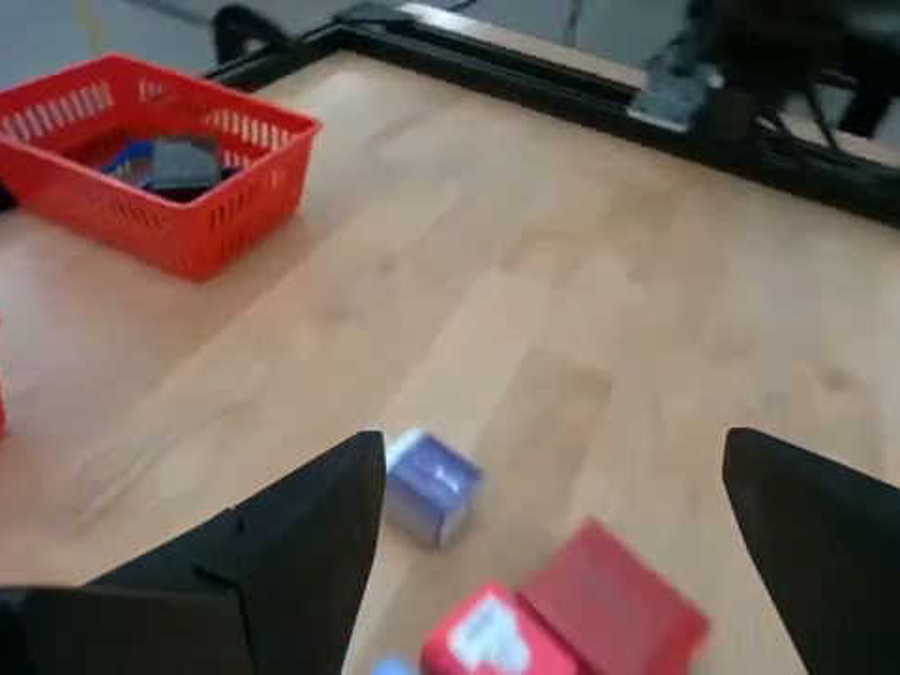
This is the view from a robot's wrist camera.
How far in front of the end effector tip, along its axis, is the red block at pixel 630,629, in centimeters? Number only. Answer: 6.2
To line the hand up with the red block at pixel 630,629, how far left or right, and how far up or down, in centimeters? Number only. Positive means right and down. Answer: (3.5, 10.4)
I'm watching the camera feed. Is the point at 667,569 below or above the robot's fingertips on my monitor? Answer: below
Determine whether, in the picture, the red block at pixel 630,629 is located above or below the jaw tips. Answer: below
